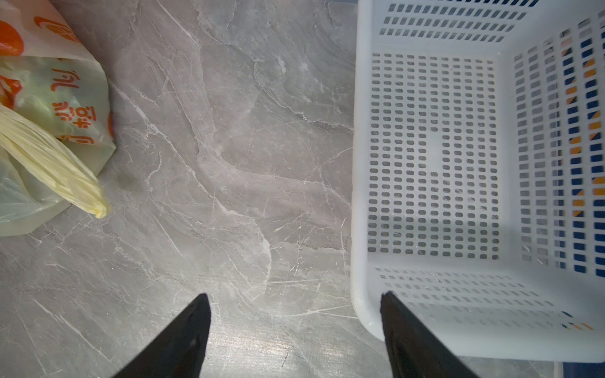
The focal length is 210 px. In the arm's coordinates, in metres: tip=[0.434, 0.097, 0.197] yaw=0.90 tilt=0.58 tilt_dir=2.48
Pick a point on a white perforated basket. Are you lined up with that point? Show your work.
White perforated basket: at (477, 231)
Spot straight below the gripper: (295, 240)
Gap right in the picture: about 0.235 m
Gap up in the picture: about 0.009 m
Picture right, in the arm's axes = (cos(yaw), sin(yaw)) = (cos(0.90), sin(0.90)) = (0.622, 0.783)
Picture up, in the arm's axes = (-sin(yaw), cos(yaw)) = (-0.783, 0.622)
Move = gap right * picture right + gap up * picture up = 0.235 * (0.622, 0.783) + 0.009 * (-0.783, 0.622) = (0.139, 0.190) m
New position = tip + move = (0.434, 0.097) + (0.139, 0.190) = (0.573, 0.287) m
Distance to move = sqrt(0.139^2 + 0.190^2) = 0.235 m
Lined up (within 0.02 m)? 0.235 >= 0.02, so no
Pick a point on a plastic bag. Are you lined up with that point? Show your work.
Plastic bag: at (53, 82)
Spot straight below the gripper: (295, 240)
Gap right in the picture: about -0.268 m
Gap up in the picture: about 0.173 m
Picture right, in the arm's axes = (cos(yaw), sin(yaw)) = (cos(0.90), sin(0.90)) = (0.622, 0.783)
Picture up, in the arm's axes = (-sin(yaw), cos(yaw)) = (-0.783, 0.622)
Move = gap right * picture right + gap up * picture up = -0.268 * (0.622, 0.783) + 0.173 * (-0.783, 0.622) = (-0.302, -0.102) m
New position = tip + move = (0.434, 0.097) + (-0.302, -0.102) = (0.132, -0.005) m
Distance to move = sqrt((-0.302)^2 + (-0.102)^2) = 0.319 m
Lined up (within 0.02 m)? 0.319 >= 0.02, so no
